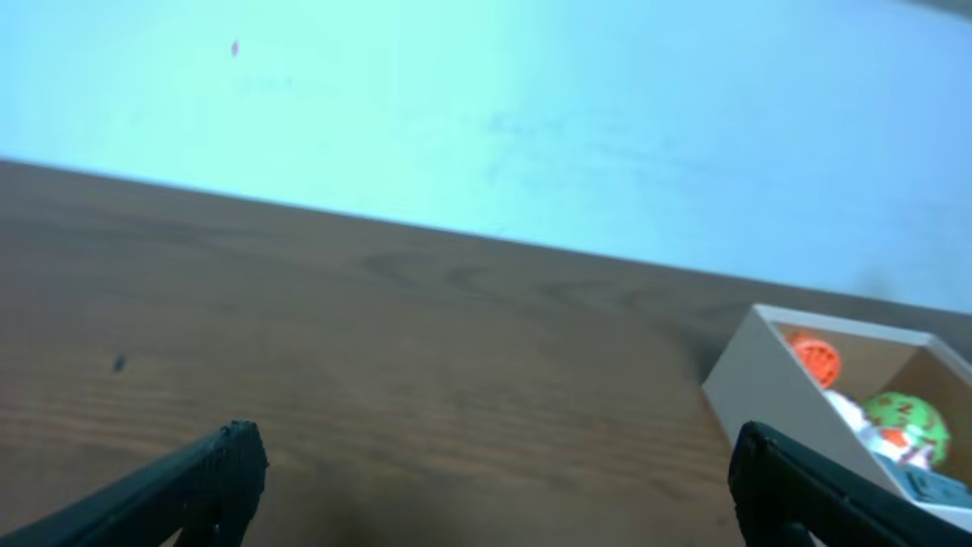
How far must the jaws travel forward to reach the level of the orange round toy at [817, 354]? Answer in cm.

27.6 cm.

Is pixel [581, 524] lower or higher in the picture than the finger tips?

Lower.

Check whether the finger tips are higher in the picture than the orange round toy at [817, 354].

No.

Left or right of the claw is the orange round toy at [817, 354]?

Right.

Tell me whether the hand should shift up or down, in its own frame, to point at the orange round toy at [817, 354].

Down.

